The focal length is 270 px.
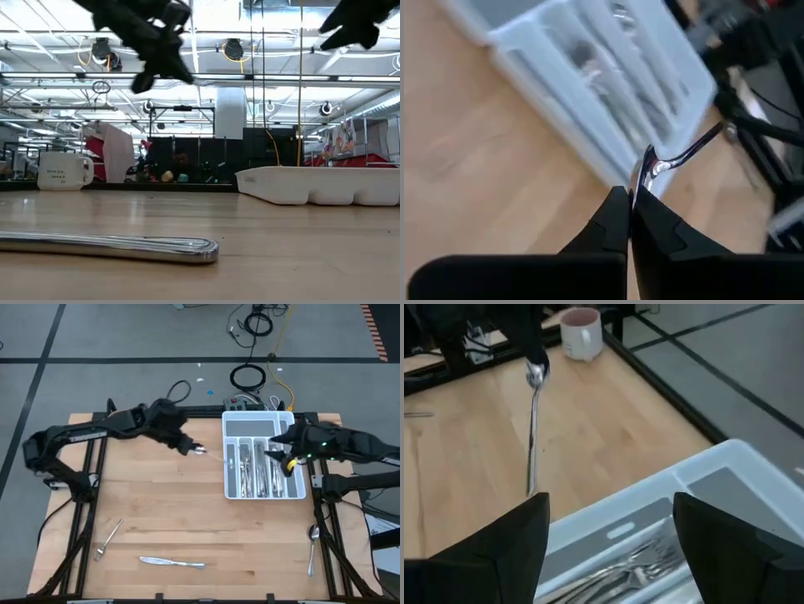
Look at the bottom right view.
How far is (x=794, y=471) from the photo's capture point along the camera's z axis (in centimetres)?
145.4

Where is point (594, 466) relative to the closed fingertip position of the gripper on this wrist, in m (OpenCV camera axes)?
(-0.021, 0.002, 0.351)

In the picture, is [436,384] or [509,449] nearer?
[509,449]

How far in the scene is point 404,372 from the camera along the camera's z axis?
656 mm

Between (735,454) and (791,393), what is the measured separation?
70.70 inches

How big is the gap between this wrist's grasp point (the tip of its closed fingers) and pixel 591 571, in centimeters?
26.4

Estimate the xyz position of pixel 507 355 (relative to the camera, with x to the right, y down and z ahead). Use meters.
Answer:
(-0.246, -0.250, 0.669)

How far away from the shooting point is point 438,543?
15.03 inches

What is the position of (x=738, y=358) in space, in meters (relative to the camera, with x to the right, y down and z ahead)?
(1.022, -0.729, 2.112)

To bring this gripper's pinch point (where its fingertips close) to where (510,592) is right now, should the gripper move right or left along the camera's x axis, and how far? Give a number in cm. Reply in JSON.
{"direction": "left", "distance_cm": 2.6}

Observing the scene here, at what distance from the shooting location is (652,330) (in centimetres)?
245.2

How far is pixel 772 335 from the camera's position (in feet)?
7.541

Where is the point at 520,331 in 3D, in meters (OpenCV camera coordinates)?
(-0.089, -0.131, 0.281)

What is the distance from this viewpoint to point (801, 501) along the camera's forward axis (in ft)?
1.183

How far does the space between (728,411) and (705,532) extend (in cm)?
185.7

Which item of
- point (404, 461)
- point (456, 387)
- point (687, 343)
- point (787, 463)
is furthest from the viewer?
point (687, 343)

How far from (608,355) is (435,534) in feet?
1.759

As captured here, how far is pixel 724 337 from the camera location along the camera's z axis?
2310 mm

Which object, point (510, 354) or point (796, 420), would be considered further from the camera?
point (796, 420)

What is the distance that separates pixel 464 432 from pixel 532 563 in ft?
1.708

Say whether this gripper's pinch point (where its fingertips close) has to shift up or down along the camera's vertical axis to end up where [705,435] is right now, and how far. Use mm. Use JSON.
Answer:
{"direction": "up", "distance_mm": 52}

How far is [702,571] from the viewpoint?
8.6 cm

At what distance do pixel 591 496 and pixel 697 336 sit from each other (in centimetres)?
235.6

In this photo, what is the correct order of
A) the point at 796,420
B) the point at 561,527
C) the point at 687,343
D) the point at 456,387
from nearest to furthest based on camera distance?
the point at 561,527 < the point at 456,387 < the point at 796,420 < the point at 687,343

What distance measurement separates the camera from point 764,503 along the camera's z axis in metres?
0.401

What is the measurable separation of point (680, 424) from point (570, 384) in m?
0.260

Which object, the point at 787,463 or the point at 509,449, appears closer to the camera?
the point at 509,449
